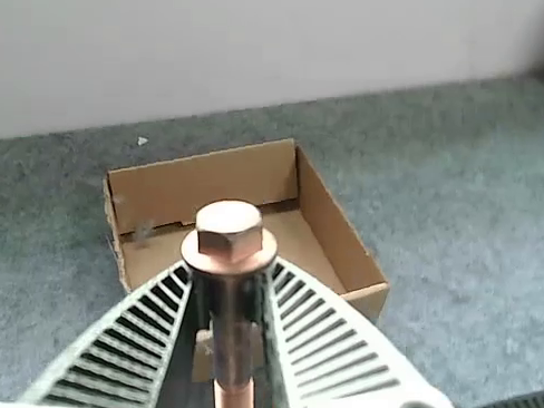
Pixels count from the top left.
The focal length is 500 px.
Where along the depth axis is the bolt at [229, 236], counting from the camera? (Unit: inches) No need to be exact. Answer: approximately 4 inches
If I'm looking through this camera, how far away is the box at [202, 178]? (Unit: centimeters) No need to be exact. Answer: approximately 39 centimeters
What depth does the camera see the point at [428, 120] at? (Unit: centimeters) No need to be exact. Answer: approximately 54 centimeters
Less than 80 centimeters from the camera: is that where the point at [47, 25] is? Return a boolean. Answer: true
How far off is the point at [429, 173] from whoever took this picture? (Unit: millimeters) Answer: approximately 475 millimeters
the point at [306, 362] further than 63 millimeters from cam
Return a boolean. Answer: true
